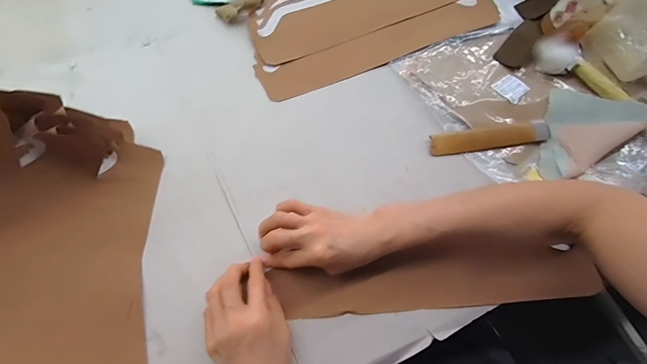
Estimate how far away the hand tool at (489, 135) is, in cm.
46.7
